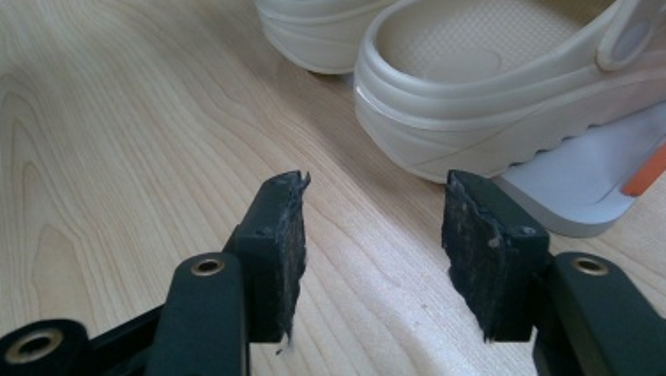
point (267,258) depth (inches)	2.9
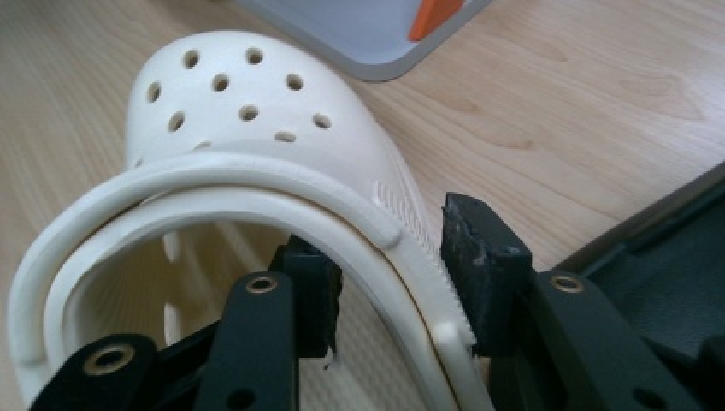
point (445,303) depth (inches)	3.0
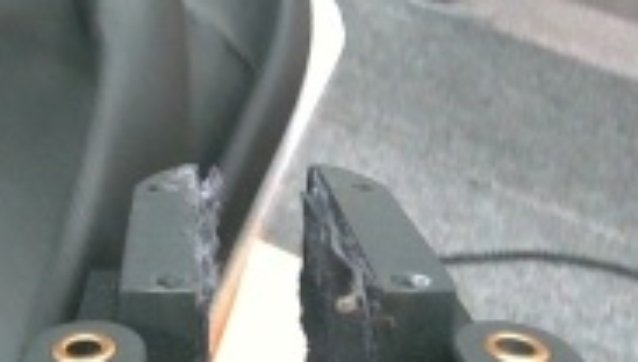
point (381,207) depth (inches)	3.6
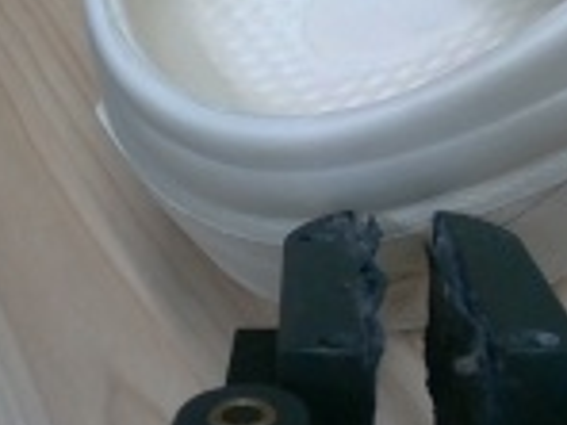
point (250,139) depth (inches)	3.7
